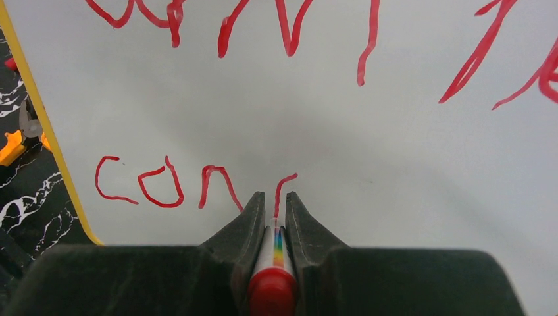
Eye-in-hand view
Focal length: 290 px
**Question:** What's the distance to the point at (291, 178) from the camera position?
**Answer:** About 162 millimeters.

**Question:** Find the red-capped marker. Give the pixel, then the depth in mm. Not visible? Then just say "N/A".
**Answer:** (275, 263), 72 millimeters

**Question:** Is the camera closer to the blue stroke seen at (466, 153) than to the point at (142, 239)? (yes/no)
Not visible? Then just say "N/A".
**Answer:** N/A

